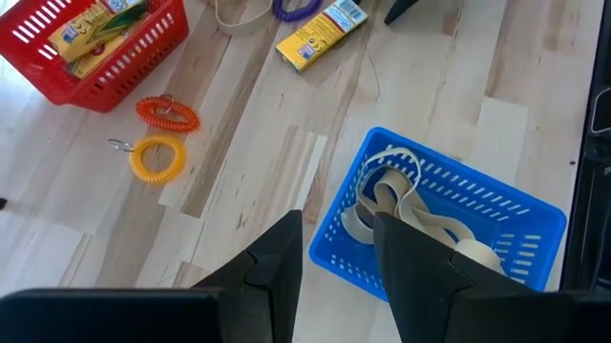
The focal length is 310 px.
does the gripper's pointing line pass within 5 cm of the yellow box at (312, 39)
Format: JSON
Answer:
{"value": false}
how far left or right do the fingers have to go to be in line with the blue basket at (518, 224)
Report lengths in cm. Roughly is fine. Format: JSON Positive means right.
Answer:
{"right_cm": 16}
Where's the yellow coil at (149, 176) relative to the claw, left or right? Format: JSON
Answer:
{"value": "left"}
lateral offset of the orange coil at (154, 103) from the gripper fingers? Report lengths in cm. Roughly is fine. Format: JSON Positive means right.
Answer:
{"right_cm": -16}
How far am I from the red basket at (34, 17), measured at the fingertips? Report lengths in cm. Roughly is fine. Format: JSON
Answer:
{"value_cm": 37}
